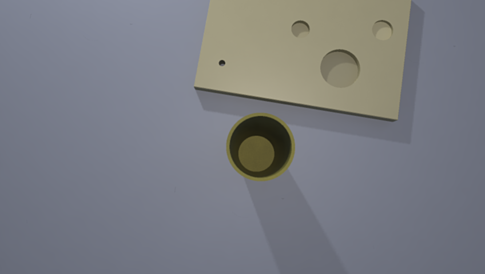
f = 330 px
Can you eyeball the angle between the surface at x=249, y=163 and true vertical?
about 90 deg

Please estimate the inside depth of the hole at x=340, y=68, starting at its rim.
about 0.6 centimetres

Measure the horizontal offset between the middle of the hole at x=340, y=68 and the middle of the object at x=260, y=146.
about 10.9 centimetres

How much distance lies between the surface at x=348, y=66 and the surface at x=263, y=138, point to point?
about 10.5 centimetres

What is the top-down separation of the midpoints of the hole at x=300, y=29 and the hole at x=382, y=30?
about 7.6 centimetres

